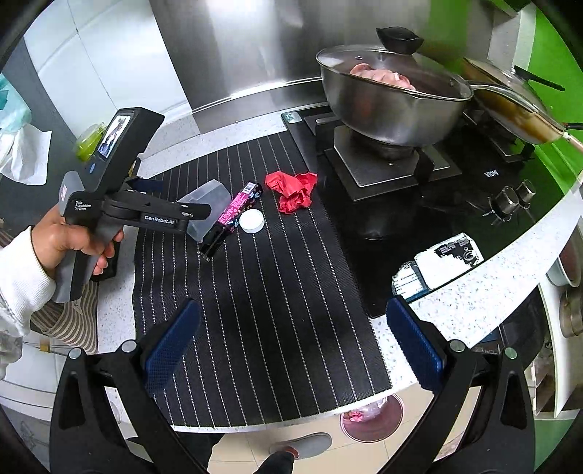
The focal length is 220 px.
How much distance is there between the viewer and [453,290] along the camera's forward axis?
221 millimetres

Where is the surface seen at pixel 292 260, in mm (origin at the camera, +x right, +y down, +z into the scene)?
(1, 29, 268)

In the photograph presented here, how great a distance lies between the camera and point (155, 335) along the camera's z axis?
6.9 cm

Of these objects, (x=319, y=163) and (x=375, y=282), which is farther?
(x=319, y=163)

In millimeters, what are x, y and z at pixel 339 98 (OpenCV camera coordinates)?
(61, -172, 238)

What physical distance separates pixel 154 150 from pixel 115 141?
362 mm

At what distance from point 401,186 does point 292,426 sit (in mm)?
338

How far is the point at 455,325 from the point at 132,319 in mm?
430

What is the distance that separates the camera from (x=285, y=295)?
0.249 m

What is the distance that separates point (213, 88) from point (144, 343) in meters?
0.469

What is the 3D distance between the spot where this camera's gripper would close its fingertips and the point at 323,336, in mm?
120

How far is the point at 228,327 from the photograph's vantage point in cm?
23.6

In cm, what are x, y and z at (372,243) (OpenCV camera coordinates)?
(9.8, 0.9, 26.1)

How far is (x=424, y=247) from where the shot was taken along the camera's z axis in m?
0.247

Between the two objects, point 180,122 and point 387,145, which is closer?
point 387,145

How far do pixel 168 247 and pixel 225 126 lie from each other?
0.979ft

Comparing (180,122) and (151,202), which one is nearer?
(151,202)

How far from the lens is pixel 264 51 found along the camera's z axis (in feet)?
1.069

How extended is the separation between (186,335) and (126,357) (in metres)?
0.035

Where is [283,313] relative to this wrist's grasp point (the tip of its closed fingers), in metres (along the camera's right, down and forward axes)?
(-0.010, 0.048, 0.110)

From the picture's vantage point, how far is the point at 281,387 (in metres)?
0.198

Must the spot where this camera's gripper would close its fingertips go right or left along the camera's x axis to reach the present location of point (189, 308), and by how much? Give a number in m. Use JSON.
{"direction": "left", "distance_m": 0.048}

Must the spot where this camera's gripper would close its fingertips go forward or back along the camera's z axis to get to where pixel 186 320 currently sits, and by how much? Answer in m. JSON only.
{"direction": "back", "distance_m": 0.040}

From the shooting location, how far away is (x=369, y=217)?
278mm

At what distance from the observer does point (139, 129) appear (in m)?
0.142

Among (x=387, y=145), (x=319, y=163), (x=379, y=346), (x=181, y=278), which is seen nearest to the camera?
(x=379, y=346)

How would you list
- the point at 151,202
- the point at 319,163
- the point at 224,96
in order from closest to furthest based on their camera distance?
the point at 151,202, the point at 319,163, the point at 224,96
